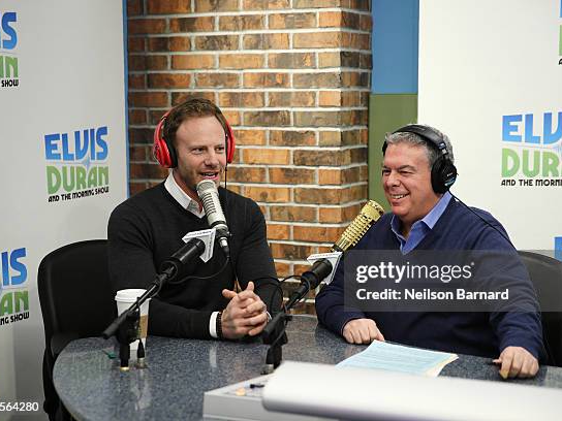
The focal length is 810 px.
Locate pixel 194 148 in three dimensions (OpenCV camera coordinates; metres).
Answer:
(-0.27, -0.20, 2.56)

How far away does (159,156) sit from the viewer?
8.56 ft

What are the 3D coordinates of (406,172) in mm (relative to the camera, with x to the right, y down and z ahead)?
(370, -111, 2388)

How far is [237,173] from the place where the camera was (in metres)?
3.64

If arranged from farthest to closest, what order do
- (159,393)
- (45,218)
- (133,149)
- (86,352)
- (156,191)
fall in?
(133,149), (45,218), (156,191), (86,352), (159,393)

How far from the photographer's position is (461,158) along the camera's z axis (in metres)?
3.18

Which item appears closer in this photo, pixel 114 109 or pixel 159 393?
pixel 159 393

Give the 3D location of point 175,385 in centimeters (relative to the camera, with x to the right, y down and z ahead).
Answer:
(-24, 40, 185)

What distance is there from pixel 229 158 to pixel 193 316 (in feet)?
2.01

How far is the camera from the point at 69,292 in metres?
2.83

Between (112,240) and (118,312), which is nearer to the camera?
(118,312)

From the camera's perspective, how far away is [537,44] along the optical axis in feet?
10.0

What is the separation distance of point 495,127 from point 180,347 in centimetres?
161

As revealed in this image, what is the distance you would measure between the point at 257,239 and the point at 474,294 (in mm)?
763

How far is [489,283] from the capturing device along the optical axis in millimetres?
2218

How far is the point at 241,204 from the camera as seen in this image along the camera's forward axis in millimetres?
2698

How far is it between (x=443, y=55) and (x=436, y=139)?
0.90 meters

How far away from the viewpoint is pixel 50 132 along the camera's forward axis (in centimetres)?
326

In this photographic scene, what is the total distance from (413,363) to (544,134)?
150 centimetres

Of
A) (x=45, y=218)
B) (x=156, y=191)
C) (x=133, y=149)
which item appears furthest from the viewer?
(x=133, y=149)

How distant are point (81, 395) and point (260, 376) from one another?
41 cm

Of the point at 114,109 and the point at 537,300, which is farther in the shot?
the point at 114,109

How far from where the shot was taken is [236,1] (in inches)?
140
